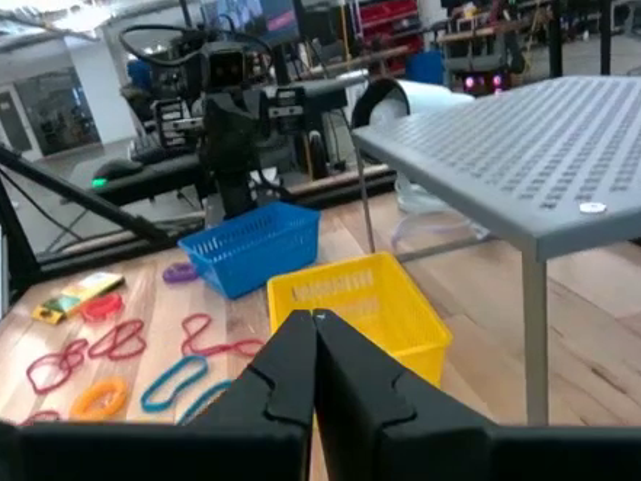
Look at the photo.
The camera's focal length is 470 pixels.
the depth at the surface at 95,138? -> Looks like 374 centimetres.
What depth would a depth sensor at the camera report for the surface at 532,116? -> 38 centimetres from the camera.
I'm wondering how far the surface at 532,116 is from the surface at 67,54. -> 407 centimetres or so.
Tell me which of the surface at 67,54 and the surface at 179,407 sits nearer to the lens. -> Should be the surface at 179,407.
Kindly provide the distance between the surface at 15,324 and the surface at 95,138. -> My estimate is 362 centimetres.
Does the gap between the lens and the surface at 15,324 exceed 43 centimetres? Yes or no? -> Yes.
